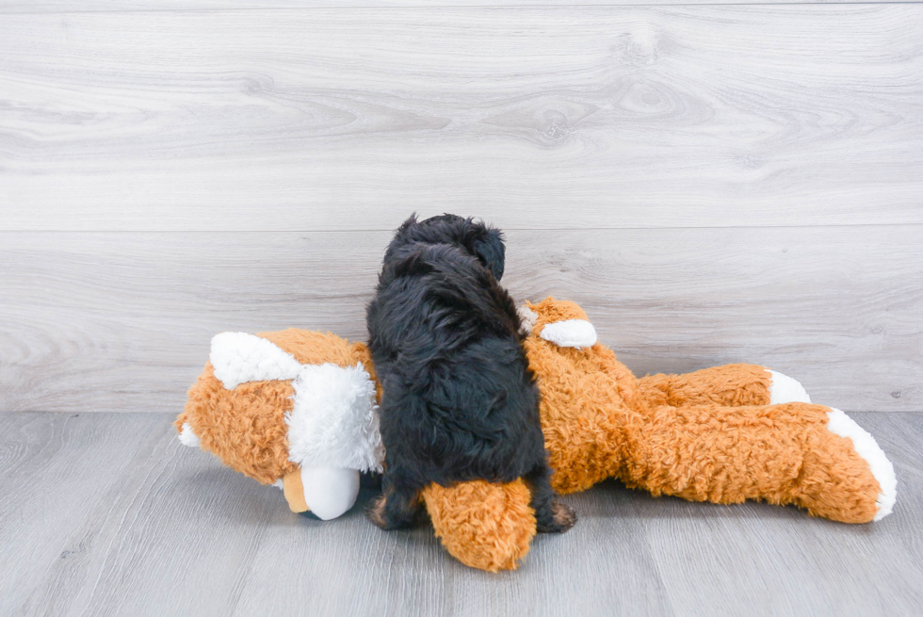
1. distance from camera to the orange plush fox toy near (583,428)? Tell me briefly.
About 692 mm.
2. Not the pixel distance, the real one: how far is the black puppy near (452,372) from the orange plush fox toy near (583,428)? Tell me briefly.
About 167 mm.
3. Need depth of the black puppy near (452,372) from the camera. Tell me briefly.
596 mm, roughly.
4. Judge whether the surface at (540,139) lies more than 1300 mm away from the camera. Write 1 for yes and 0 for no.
0
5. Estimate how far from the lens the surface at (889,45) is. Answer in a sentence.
I'd estimate 770 mm.
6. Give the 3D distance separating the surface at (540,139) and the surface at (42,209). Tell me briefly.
Approximately 572 mm.
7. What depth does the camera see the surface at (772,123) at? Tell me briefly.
Looks like 787 mm.
